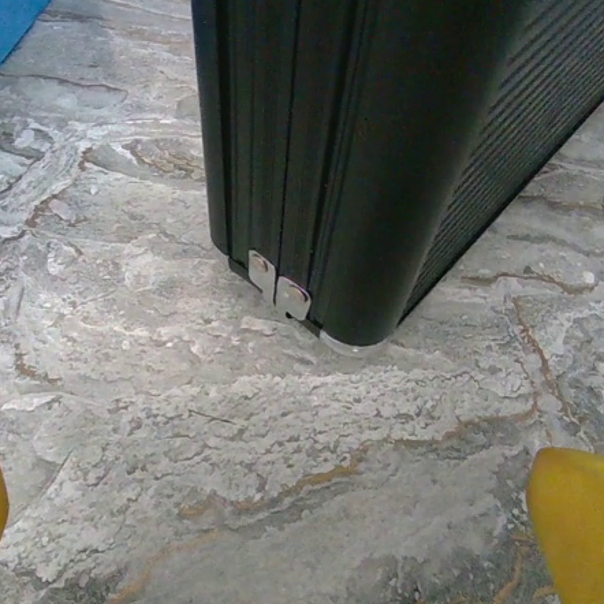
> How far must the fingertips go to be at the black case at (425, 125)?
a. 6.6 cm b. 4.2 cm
a
